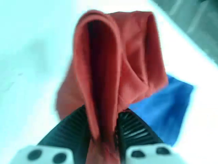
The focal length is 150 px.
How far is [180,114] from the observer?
29.7 cm

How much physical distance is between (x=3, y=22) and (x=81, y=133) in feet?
0.881

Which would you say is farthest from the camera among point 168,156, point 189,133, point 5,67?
point 189,133

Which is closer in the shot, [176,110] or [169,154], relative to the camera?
[169,154]

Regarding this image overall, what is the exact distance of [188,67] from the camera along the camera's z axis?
0.385 metres

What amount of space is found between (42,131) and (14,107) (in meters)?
0.063

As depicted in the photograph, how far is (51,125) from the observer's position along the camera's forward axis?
0.913ft

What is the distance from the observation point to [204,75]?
0.401 meters

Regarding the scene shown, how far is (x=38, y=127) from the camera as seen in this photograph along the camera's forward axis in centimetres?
27.1

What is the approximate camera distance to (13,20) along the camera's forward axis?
26.4 centimetres

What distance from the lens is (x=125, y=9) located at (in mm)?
331

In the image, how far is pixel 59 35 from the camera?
288 millimetres

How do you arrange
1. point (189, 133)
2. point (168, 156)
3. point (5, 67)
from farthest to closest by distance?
point (189, 133) → point (5, 67) → point (168, 156)

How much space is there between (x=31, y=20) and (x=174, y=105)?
30.7cm

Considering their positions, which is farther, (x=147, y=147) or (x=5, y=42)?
(x=5, y=42)

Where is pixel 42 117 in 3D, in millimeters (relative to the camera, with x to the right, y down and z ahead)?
(-123, 62, 274)

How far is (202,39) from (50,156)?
1658 millimetres

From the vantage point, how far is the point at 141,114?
27.9cm

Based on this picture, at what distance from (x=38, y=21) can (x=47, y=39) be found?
0.113 ft

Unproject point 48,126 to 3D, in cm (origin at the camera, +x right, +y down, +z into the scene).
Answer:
(-11.4, 7.9, 27.6)

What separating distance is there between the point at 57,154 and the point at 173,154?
0.057 metres

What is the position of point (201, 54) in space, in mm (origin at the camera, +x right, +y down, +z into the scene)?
(230, -71, 399)

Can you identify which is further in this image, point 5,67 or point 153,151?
point 5,67
